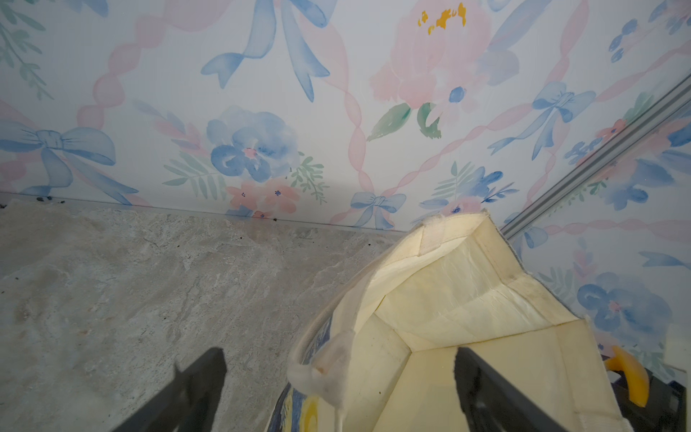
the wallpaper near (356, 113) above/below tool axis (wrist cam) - Up by 5 cm.
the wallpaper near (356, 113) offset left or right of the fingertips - Right by 3 cm.
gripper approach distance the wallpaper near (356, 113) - 39 cm.
